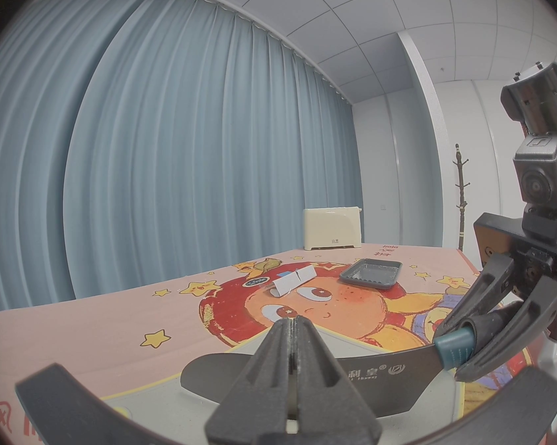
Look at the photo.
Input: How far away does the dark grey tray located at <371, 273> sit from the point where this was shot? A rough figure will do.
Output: 33 cm
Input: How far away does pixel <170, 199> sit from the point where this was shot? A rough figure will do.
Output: 80 cm
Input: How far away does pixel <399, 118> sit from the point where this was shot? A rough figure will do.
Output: 213 cm
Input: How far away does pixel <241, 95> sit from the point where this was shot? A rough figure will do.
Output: 108 cm
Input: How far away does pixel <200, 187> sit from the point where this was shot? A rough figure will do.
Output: 91 cm
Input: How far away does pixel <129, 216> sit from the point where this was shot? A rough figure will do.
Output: 67 cm
